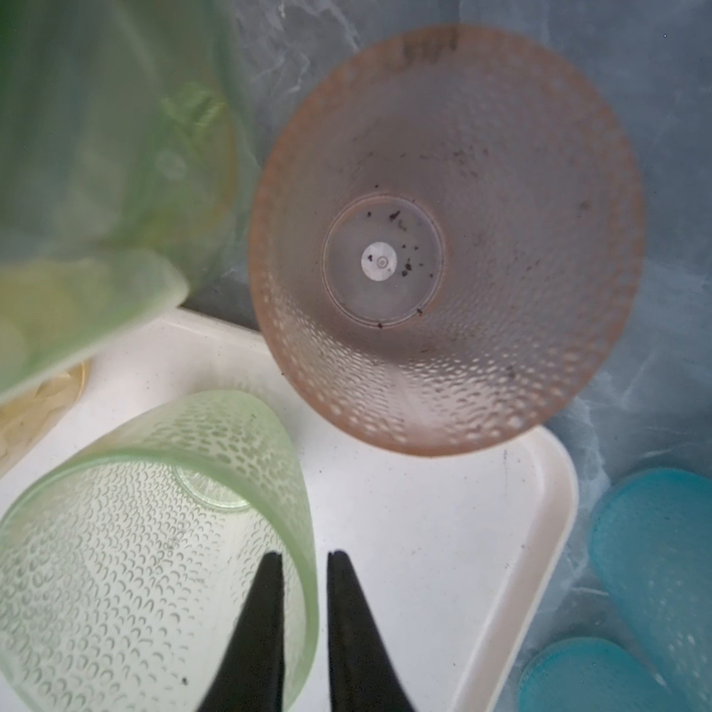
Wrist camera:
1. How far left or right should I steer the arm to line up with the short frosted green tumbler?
left: 0.047 meters
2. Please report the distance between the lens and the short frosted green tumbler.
0.106 meters
